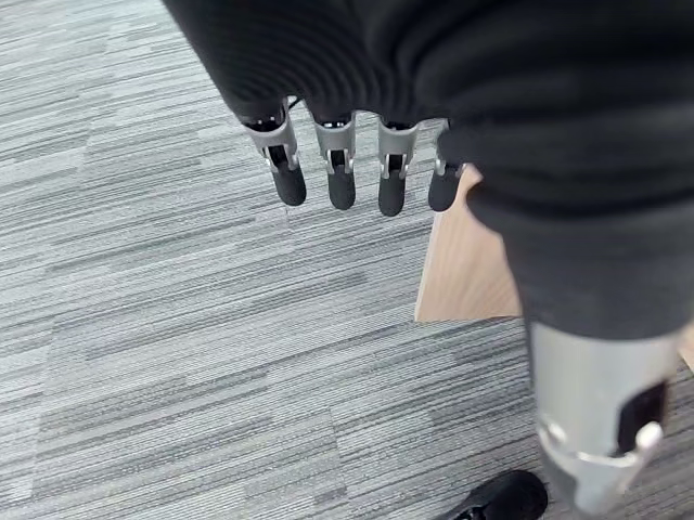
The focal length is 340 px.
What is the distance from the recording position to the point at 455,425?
0.431 metres

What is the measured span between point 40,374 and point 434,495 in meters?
0.559

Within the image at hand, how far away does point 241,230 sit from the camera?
58.7 cm

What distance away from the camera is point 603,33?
0.043 m

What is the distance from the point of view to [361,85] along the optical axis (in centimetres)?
7.5

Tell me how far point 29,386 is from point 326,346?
420 millimetres

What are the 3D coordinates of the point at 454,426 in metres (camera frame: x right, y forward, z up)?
(0.128, 0.430, -0.186)

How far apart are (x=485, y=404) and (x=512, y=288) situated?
0.165 meters

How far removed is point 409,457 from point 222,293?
35.7 centimetres

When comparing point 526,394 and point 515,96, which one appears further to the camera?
point 526,394

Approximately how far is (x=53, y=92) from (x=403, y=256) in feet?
2.982

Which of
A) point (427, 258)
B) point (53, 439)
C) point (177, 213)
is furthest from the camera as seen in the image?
point (177, 213)

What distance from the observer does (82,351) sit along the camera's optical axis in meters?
0.495

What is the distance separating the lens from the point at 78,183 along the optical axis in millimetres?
650

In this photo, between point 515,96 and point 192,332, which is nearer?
point 515,96

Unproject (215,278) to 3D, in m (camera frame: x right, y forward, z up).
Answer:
(-0.223, 0.544, 0.001)

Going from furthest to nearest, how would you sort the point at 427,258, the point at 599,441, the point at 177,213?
the point at 177,213 → the point at 427,258 → the point at 599,441

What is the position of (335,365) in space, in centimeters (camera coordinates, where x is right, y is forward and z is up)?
(-2.6, 47.1, -12.0)

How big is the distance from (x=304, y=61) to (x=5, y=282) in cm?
74.4

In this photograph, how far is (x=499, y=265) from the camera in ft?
1.079

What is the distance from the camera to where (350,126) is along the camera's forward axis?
13.9cm

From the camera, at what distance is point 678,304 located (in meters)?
0.060
